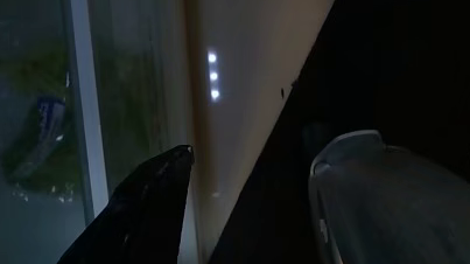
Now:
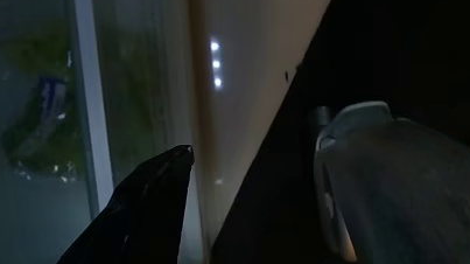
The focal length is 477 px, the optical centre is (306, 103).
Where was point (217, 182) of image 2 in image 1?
[214, 195]
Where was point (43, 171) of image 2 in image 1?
[41, 192]
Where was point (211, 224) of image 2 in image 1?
[207, 239]
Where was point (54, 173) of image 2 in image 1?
[51, 194]
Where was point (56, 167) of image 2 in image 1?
[54, 188]
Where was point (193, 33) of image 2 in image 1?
[190, 47]
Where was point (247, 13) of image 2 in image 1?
[244, 30]
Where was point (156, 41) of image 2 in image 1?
[153, 60]
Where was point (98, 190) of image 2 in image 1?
[94, 210]
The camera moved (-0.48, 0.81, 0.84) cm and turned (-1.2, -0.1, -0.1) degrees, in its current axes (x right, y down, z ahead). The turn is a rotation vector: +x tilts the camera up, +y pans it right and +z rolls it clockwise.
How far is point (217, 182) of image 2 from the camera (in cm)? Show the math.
Match in image 1: (214, 195)
Lens distortion: small
Corrected for the turn = (214, 195) rotated by (1.2, 0.1, 0.1) degrees = (215, 184)
Disparity in x = 215 - 217 = -2 px, too small to triangulate
Estimated depth ≈ 67.5 cm
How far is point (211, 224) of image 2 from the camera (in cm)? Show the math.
Match in image 1: (207, 239)
Lens distortion: small
Corrected for the turn = (207, 239) rotated by (1.2, 0.1, 0.1) degrees = (208, 228)
Disparity in y = 228 - 224 = 4 px, too small to triangulate
Estimated depth ≈ 67.5 cm
